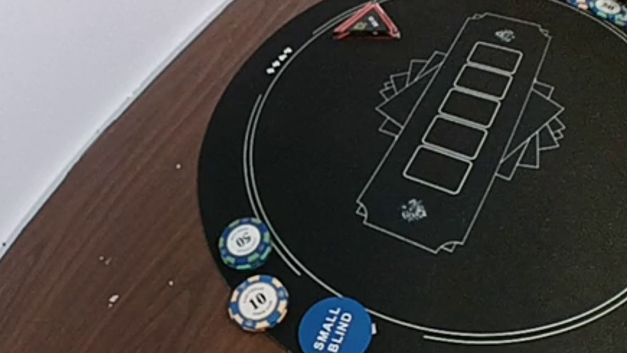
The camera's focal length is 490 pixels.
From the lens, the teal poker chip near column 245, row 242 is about 36 centimetres away.
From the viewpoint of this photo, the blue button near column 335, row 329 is 31 centimetres away.
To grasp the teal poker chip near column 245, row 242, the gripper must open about 4 centimetres.
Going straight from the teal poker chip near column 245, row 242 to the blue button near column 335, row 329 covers 10 centimetres.
